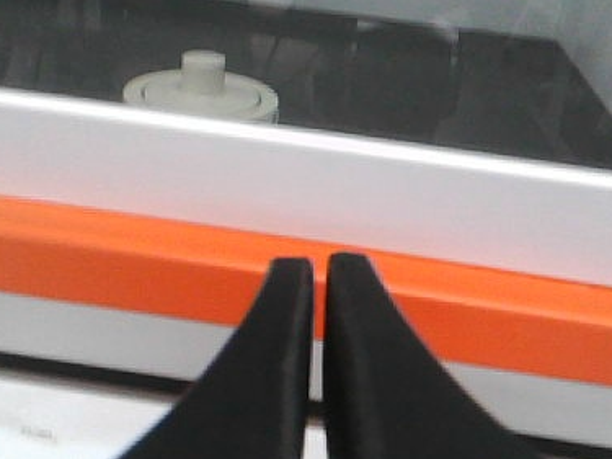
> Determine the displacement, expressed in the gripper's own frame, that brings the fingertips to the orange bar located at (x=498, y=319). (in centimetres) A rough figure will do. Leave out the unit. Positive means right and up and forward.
[+6, -8, +11]
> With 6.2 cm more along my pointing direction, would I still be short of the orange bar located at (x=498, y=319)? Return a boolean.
true
